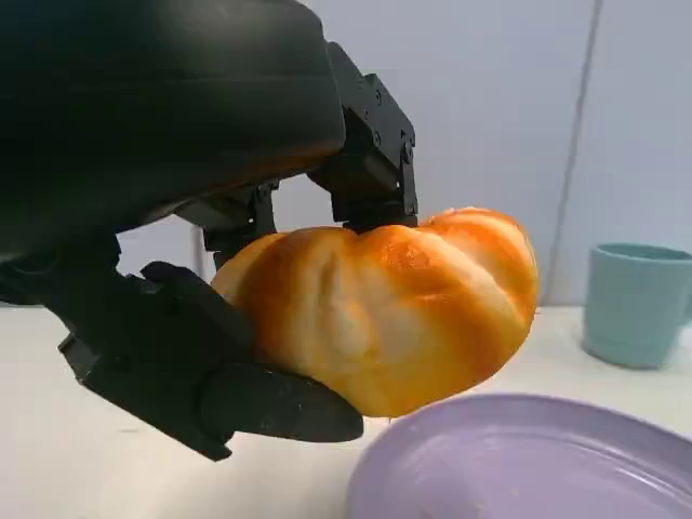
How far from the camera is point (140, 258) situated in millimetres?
488

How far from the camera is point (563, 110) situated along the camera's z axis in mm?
434

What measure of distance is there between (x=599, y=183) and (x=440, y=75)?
0.22 m

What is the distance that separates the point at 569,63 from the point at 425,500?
0.42 meters

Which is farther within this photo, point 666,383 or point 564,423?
point 666,383

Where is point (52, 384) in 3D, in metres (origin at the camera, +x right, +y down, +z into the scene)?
(-0.228, 0.094, 0.321)

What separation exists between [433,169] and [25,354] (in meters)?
0.42

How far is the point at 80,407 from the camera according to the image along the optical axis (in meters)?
0.29

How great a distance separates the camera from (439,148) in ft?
1.44

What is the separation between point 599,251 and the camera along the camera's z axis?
36.8cm

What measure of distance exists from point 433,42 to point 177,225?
12.93 inches

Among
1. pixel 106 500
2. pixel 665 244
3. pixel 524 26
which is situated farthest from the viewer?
pixel 665 244

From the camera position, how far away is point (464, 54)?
40.8 cm

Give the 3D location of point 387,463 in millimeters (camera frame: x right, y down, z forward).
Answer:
(19, 107, 224)

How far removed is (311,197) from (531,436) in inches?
11.55

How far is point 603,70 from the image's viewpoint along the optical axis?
422 millimetres

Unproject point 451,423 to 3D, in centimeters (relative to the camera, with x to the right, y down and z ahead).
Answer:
(5.9, 9.6, 25.0)

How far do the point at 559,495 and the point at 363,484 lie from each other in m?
0.10

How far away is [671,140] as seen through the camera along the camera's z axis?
453 millimetres

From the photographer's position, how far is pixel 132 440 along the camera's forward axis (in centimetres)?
26.1

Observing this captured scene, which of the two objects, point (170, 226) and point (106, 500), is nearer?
point (106, 500)

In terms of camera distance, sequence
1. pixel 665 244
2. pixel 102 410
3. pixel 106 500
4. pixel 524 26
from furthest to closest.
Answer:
pixel 665 244 > pixel 524 26 > pixel 102 410 > pixel 106 500

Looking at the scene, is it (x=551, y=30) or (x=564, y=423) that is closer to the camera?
(x=564, y=423)
